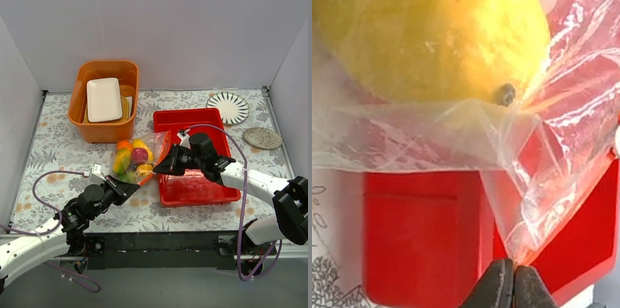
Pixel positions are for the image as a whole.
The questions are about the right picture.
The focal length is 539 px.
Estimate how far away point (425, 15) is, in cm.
13.6
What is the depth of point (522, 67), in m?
0.14
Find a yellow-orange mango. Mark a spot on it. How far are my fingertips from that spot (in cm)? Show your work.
Where the fingertips would meet: pixel (512, 278), depth ≈ 14.9 cm
Yellow-orange mango: pixel (426, 10), depth ≈ 13.5 cm
Forward = object depth - fingertip depth = 13.5 - 14.9 = -1.4 cm
Right of the fingertips ≈ -2.2 cm
Down from the fingertips ≈ -6.9 cm
Straight-line distance = √(forward² + right² + down²) = √((-1.4)² + (-2.2)² + (-6.9)²) = 7.4 cm
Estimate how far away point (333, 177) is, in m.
0.26
